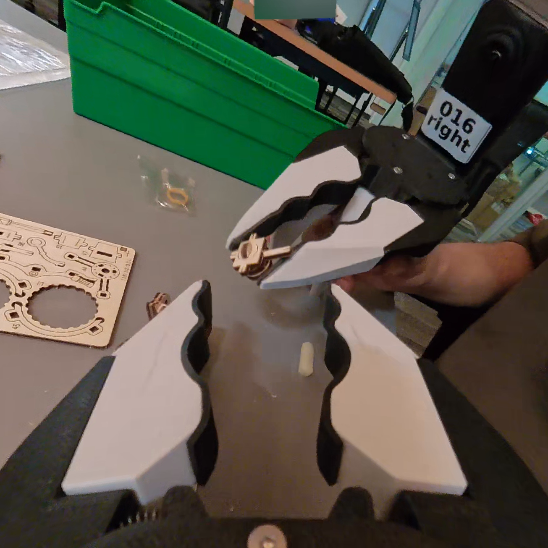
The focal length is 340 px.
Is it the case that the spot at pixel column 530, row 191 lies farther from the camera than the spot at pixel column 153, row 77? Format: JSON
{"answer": true}
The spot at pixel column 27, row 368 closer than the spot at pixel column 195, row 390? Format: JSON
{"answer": false}
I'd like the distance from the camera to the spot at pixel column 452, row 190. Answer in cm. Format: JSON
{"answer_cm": 21.2}
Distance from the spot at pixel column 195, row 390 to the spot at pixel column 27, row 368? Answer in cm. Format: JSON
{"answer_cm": 12.6}
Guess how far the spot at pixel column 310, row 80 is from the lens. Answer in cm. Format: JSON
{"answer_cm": 53.8}
